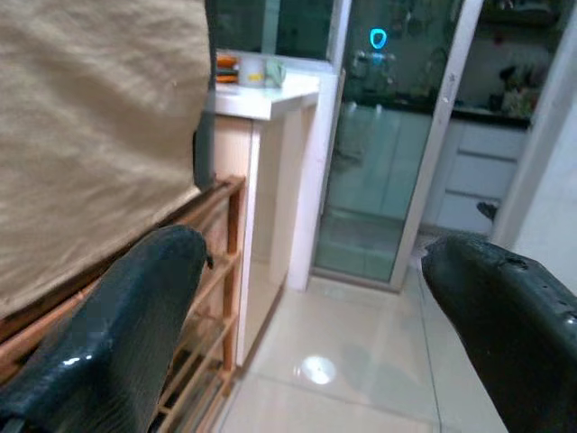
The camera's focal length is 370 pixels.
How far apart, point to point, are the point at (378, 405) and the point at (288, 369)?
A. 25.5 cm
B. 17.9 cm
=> A
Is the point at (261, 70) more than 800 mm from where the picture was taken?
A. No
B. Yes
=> B
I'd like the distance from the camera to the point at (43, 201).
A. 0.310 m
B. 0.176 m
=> A
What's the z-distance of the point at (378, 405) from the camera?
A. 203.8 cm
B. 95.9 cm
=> B
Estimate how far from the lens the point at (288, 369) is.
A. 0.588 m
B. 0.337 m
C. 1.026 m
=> C
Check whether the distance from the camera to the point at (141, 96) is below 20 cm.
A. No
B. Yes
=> A
